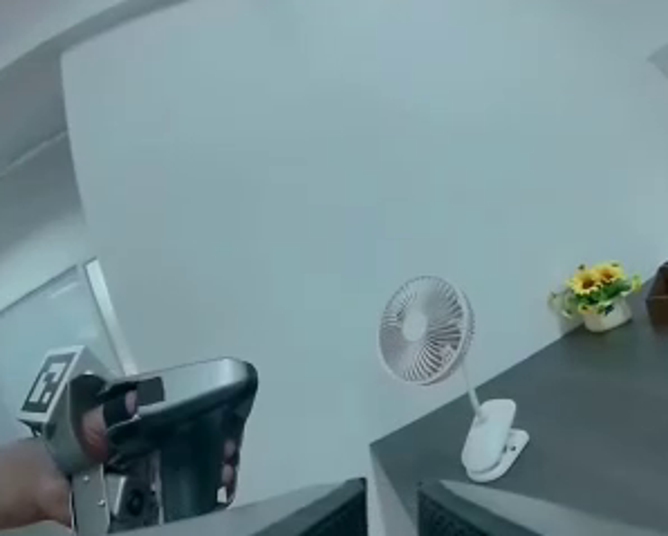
> Could you check which is nearer to the camera, the fan located at <431, 333> or pixel <568, 245>?
the fan located at <431, 333>
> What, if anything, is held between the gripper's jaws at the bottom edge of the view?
The gripper's jaws are not holding anything.
> Is pixel <119, 48> at less than 0.6 meters from the camera? Reply YES or NO.
NO
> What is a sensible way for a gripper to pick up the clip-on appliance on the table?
Grip its base or stem gently
> Which is farther out, pixel <619, 169> or pixel <494, 413>?
pixel <619, 169>
> How far off is pixel <178, 247> from whoever took this picture (m)?
0.810 meters
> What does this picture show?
A white clip-on fan and a small pot of yellow flowers sit on a dark table against a pale wall, while a hand holds a grey device with a black-and-white marker on the left.
